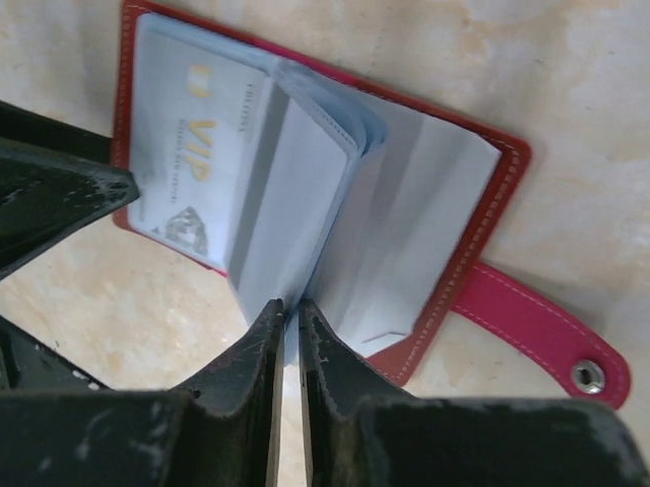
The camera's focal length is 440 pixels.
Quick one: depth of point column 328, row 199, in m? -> roughly 0.130 m
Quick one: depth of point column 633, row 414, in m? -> roughly 0.144 m
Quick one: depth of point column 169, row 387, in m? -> roughly 0.263 m
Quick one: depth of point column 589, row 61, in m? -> roughly 0.118 m
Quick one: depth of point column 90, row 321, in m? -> roughly 0.278 m
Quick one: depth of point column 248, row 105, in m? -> roughly 0.157 m
